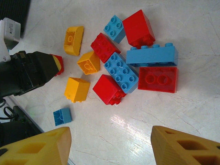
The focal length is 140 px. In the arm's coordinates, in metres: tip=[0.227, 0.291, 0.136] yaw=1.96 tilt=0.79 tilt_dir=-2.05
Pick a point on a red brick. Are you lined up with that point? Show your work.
Red brick: at (109, 88)
Going straight down, the gripper lands at: (157, 114)
Gap right in the picture ~ -0.062 m
Gap up in the picture ~ 0.039 m
Picture right, in the arm's axes = (cos(yaw), sin(yaw)) = (cos(1.96), sin(1.96)) = (-0.379, 0.925)
Picture up, in the arm's axes = (-sin(yaw), cos(yaw)) = (-0.925, -0.379)
Move = gap right * picture right + gap up * picture up = -0.062 * (-0.379, 0.925) + 0.039 * (-0.925, -0.379) = (-0.013, -0.072) m
New position = tip + move = (0.227, 0.291) + (-0.013, -0.072) = (0.214, 0.219) m
Length of the move = sqrt((-0.013)**2 + (-0.072)**2) = 0.073 m
Lined up (within 0.02 m)? 0.073 >= 0.02, so no
